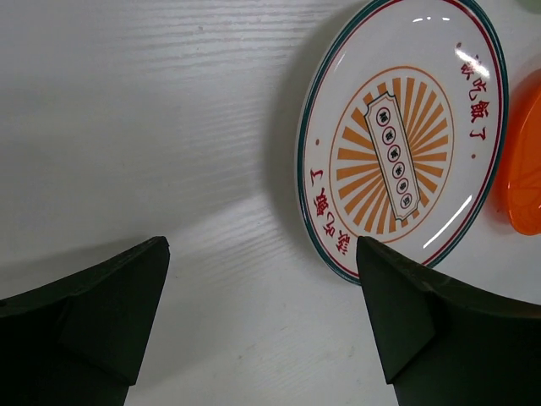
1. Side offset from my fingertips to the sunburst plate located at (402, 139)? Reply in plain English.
Around 8.9 cm to the right.
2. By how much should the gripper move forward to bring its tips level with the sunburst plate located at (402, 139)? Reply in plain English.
The sunburst plate located at (402, 139): 8.4 cm.
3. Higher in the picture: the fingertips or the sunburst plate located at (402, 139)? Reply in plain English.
The sunburst plate located at (402, 139) is higher in the picture.
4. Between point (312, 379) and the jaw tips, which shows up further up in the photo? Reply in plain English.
In the photo, the jaw tips appear further up.
